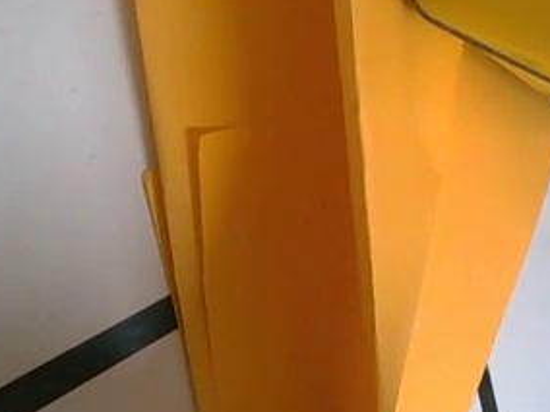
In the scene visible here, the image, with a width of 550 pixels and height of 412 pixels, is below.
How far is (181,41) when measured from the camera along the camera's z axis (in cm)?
8.3

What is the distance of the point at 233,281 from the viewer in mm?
89

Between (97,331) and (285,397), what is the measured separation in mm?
25

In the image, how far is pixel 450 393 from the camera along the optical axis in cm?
11.6

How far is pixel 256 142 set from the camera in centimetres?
8.8

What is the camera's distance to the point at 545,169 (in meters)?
0.123

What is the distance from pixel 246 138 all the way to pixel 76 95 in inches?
0.74

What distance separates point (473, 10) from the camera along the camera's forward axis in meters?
0.076

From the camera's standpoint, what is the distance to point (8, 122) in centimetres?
7.6

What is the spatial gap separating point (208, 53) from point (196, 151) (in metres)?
0.011

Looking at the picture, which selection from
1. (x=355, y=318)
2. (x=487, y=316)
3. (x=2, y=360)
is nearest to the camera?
(x=2, y=360)

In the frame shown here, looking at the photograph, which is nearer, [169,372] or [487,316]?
[169,372]

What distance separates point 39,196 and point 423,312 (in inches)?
2.24

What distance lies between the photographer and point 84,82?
0.080 metres

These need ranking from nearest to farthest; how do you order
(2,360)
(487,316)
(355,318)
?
(2,360)
(355,318)
(487,316)

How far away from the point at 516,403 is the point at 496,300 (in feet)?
0.074

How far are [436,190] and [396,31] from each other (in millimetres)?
23

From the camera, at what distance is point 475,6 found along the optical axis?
76mm

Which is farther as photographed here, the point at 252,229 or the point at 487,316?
the point at 487,316

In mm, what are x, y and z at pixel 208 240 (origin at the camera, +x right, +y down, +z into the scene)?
(-7, 4, 87)

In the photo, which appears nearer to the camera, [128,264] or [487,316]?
[128,264]

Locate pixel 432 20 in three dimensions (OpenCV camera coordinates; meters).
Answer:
(0.017, -0.020, 0.082)

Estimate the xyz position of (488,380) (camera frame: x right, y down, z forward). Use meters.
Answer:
(0.036, 0.030, 0.126)
